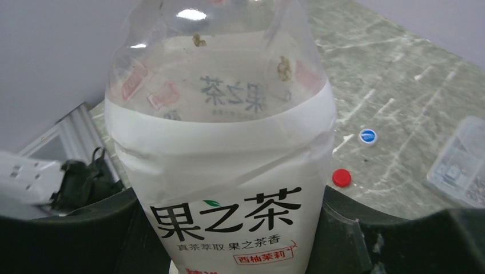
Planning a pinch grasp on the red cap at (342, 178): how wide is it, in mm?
33

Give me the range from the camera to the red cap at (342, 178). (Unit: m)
0.446

